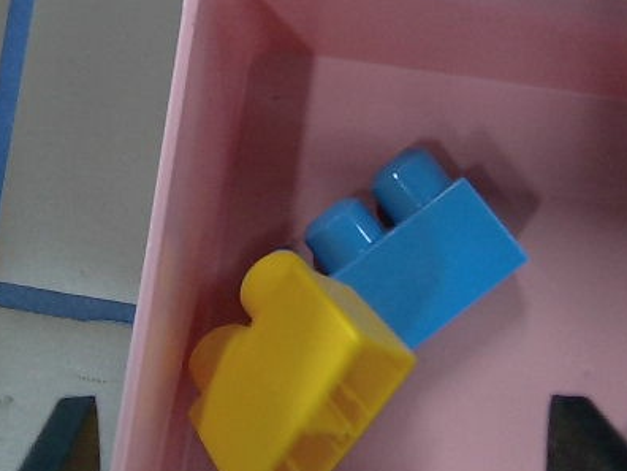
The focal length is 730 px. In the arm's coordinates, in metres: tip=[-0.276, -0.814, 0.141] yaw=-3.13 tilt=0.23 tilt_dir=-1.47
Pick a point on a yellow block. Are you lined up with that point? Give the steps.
Yellow block: pixel (293, 384)
Spot straight below the gripper: (320, 362)
Error right in the picture ~ -0.008 m
Error up in the picture ~ -0.008 m
Picture right, in the arm's axes = (cos(yaw), sin(yaw)) = (cos(-3.13), sin(-3.13)) = (-1.000, -0.012)
Picture up, in the arm's axes = (-sin(yaw), cos(yaw)) = (0.012, -1.000)
Move = error right * picture right + error up * picture up = -0.008 * (-1.000, -0.012) + (-0.008) * (0.012, -1.000) = (0.008, 0.008) m
Goal = tip + move = (-0.276, -0.814) + (0.008, 0.008) = (-0.268, -0.806) m
Length of the move = sqrt(0.008**2 + 0.008**2) = 0.011 m
Lined up (within 0.02 m)? 0.011 < 0.02, so yes
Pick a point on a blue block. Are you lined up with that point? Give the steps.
Blue block: pixel (420, 270)
Spot straight below the gripper: (320, 362)
Error right in the picture ~ 0.037 m
Error up in the picture ~ 0.024 m
Picture right, in the arm's axes = (cos(yaw), sin(yaw)) = (cos(-3.13), sin(-3.13)) = (-1.000, -0.012)
Picture up, in the arm's axes = (-sin(yaw), cos(yaw)) = (0.012, -1.000)
Move = error right * picture right + error up * picture up = 0.037 * (-1.000, -0.012) + 0.024 * (0.012, -1.000) = (-0.037, -0.024) m
Goal = tip + move = (-0.276, -0.814) + (-0.037, -0.024) = (-0.313, -0.838) m
Length of the move = sqrt((-0.037)**2 + (-0.024)**2) = 0.044 m
Lined up (within 0.02 m)? 0.044 >= 0.02, so no
